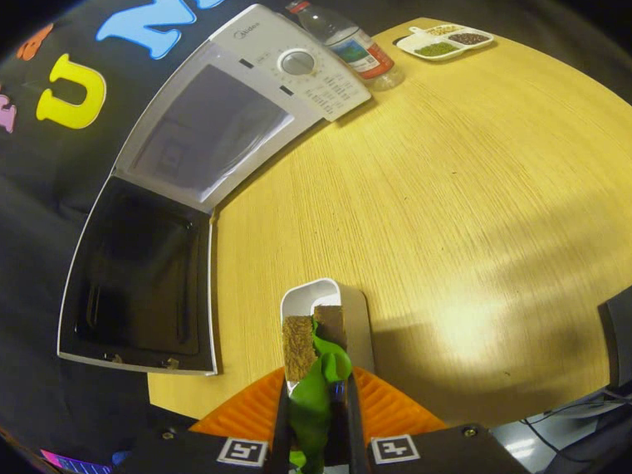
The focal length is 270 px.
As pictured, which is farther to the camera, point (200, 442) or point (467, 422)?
point (467, 422)

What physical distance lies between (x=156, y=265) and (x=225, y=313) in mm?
139

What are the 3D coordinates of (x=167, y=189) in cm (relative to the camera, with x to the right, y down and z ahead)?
(-27.1, -10.6, 44.2)

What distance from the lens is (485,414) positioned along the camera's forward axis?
0.442 feet

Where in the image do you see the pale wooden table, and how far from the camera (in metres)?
(487, 202), 0.199 metres

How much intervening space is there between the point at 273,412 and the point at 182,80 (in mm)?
402

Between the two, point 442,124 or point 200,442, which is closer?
point 200,442

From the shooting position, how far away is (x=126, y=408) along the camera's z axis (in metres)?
0.619

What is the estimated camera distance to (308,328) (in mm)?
129

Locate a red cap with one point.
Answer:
(297, 7)

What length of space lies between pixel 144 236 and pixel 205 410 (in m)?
0.361

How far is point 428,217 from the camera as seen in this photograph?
23.4 centimetres

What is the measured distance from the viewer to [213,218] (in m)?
0.520

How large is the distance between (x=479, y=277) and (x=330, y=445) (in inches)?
6.80

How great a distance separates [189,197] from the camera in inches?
18.65

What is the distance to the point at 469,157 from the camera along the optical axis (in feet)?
0.730

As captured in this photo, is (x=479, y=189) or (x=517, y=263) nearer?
(x=517, y=263)

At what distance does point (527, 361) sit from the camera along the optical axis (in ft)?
0.435

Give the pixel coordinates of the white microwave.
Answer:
(245, 95)

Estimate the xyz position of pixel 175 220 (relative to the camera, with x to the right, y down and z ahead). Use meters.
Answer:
(-0.249, -0.039, 0.439)

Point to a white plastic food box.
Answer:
(345, 307)
